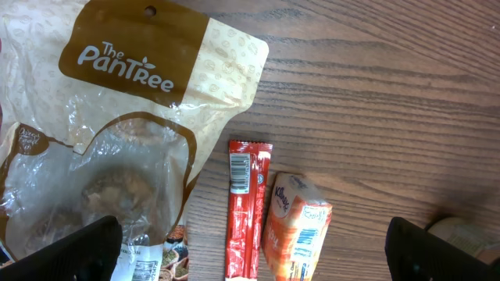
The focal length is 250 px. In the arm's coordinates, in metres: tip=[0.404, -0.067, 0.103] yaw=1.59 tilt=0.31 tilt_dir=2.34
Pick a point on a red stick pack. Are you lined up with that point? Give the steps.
Red stick pack: pixel (248, 153)
Where the gripper would land: (217, 150)
Offset right in the image ~ 0.024 m
Offset up in the image ~ 0.000 m
Image right, in the arm's axes = (cos(yaw), sin(yaw)) = (cos(1.59), sin(1.59)) = (-0.019, 1.000)
Image up, in the arm's axes = (-sin(yaw), cos(yaw)) = (-1.000, -0.019)
Move = offset right * image right + offset up * image up = 0.024 * (-0.019, 1.000) + 0.000 * (-1.000, -0.019) = (0.000, 0.024) m
Target = tip + move = (0.404, -0.067) + (0.000, 0.024) = (0.404, -0.043) m
Distance to move = sqrt(0.000**2 + 0.024**2) = 0.024 m
Lined up (within 0.02 m)? 0.024 >= 0.02, so no
